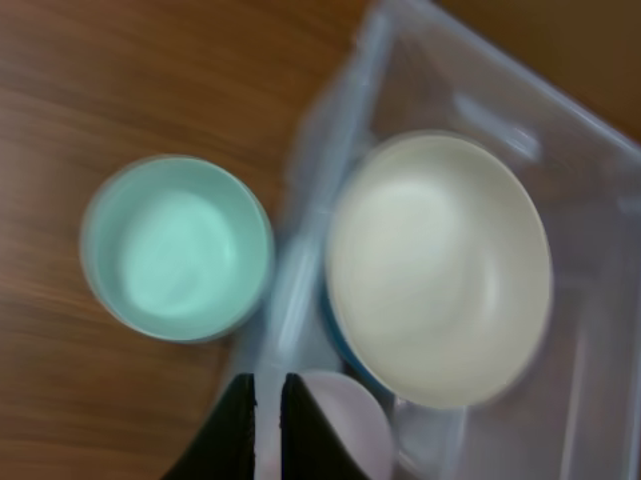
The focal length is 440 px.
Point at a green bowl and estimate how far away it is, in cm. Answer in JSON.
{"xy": [178, 240], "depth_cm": 32.7}
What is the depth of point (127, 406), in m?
0.30
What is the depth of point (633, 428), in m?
0.30
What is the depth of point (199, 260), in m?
0.33
